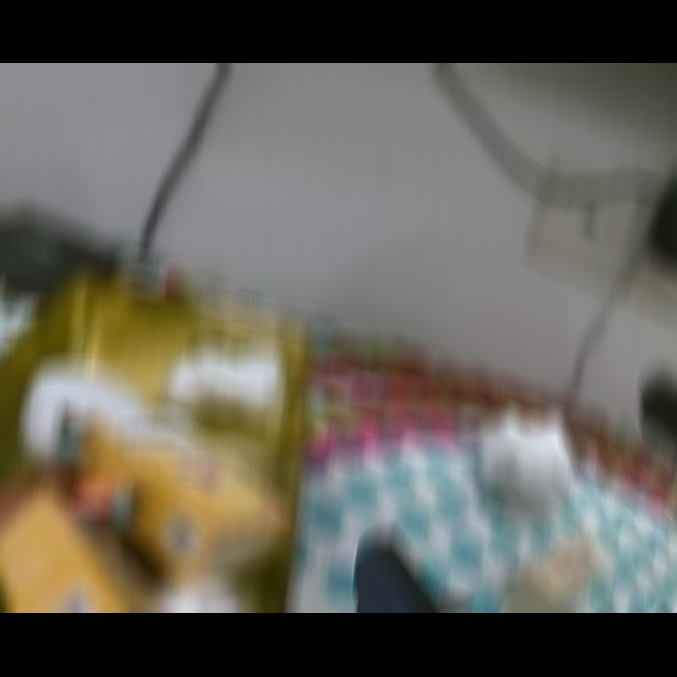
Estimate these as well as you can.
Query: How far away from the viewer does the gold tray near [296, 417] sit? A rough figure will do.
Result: Approx. 0.31 metres
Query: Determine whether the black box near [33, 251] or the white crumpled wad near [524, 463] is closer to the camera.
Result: The white crumpled wad
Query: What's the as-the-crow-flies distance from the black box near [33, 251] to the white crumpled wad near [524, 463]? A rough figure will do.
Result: Approx. 0.39 metres
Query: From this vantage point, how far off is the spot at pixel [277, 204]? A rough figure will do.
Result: Approx. 0.47 metres
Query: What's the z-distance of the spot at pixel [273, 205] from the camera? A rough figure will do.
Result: Approx. 0.47 metres
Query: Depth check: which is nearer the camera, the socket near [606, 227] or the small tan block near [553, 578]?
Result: The small tan block
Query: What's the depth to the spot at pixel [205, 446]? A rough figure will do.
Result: Approx. 0.27 metres
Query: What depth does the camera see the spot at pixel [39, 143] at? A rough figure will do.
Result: Approx. 0.45 metres
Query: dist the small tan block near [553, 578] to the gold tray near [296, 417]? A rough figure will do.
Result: Approx. 0.16 metres
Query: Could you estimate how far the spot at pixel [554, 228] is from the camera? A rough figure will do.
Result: Approx. 0.46 metres
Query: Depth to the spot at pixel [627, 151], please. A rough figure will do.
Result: Approx. 0.42 metres
